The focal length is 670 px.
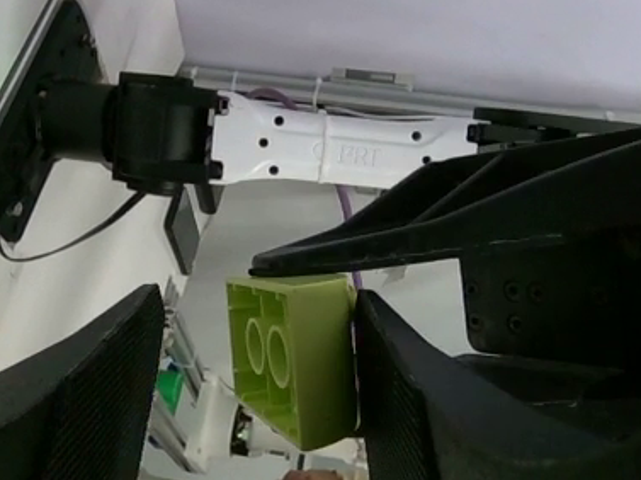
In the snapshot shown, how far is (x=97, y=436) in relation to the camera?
98mm

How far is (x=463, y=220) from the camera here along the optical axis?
14.7 cm

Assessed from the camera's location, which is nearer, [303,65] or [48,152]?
[48,152]

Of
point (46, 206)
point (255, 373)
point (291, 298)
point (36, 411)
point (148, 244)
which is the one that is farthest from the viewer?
point (148, 244)

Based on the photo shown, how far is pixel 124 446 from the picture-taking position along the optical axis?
11.5 cm

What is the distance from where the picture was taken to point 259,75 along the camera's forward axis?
86.9cm

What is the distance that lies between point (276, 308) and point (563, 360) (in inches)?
3.48

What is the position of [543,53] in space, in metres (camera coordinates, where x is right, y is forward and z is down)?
(0.258, 0.779, -0.217)

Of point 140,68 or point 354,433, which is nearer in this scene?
point 354,433

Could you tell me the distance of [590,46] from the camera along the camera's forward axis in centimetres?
76.3

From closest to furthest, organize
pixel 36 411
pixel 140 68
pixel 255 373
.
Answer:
pixel 36 411 < pixel 255 373 < pixel 140 68

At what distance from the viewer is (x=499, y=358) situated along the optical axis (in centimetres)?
19.0

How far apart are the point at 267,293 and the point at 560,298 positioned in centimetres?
8.7

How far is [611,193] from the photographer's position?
14.2 cm

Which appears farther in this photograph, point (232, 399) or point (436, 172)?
point (232, 399)

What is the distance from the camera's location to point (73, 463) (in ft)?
0.286

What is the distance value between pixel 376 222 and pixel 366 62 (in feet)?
2.255

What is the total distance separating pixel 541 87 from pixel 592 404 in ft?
2.467

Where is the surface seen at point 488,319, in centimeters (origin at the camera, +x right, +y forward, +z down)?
(4.9, 19.8, 2.3)

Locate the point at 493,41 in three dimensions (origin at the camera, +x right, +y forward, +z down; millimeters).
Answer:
(200, 772, -229)

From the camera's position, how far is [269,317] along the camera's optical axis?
141mm

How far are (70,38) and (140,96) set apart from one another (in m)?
0.127

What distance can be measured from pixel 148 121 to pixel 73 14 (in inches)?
6.02
